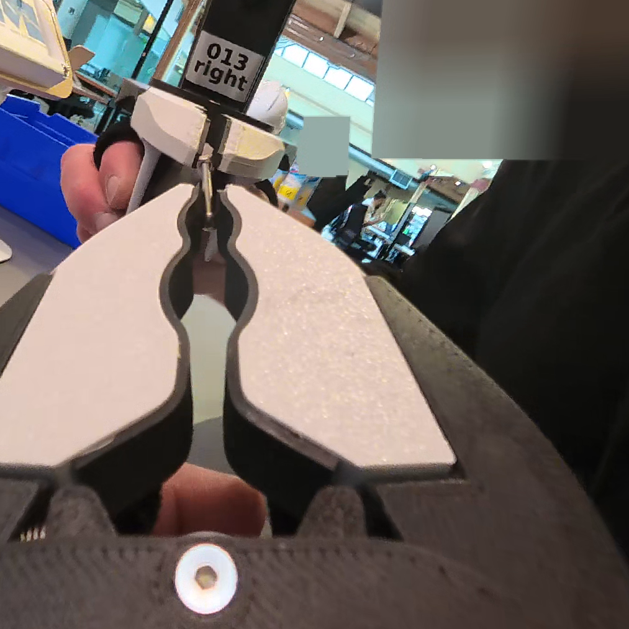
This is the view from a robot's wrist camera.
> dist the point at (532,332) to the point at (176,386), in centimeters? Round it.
30
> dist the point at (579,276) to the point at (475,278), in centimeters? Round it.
10
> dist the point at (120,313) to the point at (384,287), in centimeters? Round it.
5
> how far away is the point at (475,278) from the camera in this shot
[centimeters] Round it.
42
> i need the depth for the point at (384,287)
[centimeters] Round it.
10
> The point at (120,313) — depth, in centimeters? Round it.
8
